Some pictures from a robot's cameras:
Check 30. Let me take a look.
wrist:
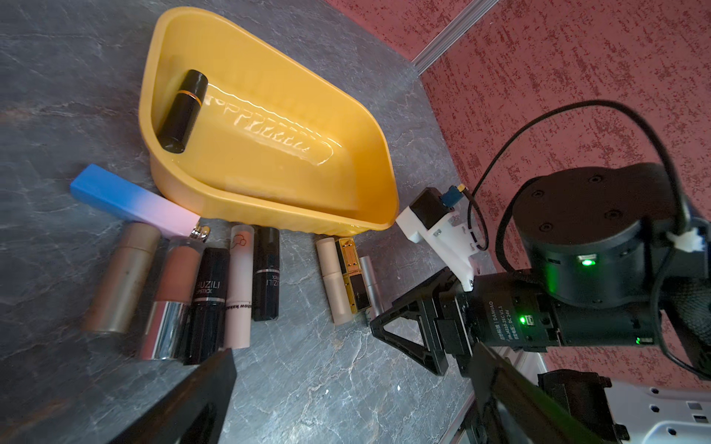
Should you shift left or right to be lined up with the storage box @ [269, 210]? left
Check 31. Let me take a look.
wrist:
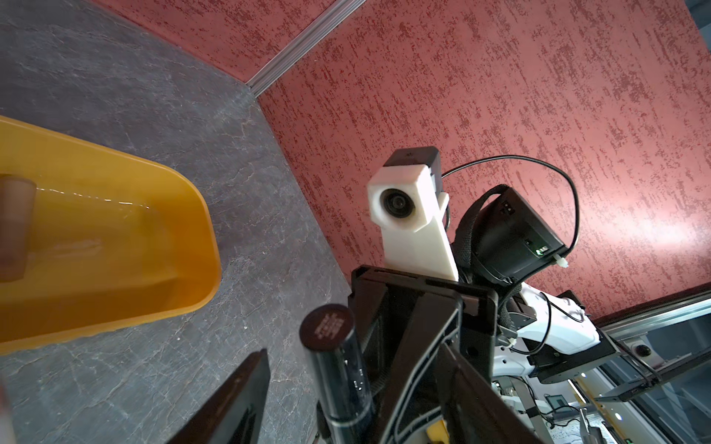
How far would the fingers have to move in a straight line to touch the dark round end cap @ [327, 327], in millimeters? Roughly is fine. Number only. 19
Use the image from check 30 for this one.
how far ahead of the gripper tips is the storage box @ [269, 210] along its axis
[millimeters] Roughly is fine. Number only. 108
